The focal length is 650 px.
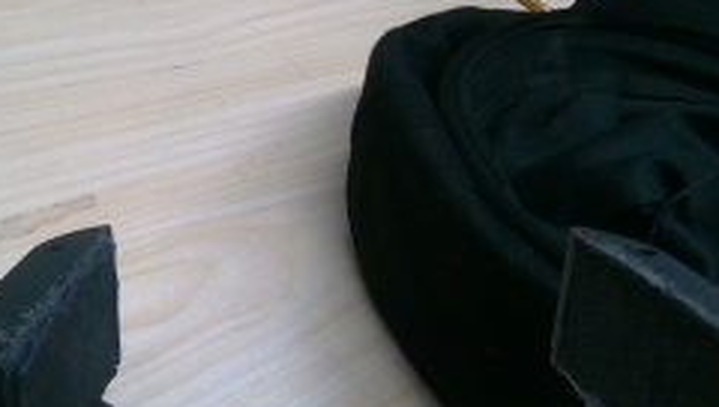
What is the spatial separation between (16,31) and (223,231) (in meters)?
0.131

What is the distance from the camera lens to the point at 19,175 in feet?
0.650

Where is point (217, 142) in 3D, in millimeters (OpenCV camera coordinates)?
(-52, -22, 233)

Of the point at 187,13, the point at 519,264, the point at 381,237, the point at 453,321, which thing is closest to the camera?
the point at 519,264

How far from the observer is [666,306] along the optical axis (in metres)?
0.082

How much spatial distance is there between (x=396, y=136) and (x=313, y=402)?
7.6 cm

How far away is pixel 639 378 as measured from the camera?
8.5 centimetres

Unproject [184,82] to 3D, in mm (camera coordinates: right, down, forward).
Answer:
(-70, -48, 254)

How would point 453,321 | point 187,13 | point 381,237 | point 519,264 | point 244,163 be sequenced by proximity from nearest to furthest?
point 519,264, point 453,321, point 381,237, point 244,163, point 187,13

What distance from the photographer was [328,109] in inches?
10.39

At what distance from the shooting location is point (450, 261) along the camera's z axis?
167mm

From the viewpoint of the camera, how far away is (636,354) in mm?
86

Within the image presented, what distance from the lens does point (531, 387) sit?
5.92 inches

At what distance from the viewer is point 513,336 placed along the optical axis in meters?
0.151

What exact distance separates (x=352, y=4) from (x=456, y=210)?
19.8cm

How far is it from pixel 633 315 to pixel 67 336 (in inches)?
2.82

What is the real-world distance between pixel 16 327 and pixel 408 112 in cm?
13.4

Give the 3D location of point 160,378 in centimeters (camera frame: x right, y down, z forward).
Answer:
(-5.2, 4.5, 16.2)

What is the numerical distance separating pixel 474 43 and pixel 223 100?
0.096m

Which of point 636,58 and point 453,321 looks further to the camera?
point 636,58

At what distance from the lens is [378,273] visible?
0.196 meters

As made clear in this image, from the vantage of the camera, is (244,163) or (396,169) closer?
(396,169)
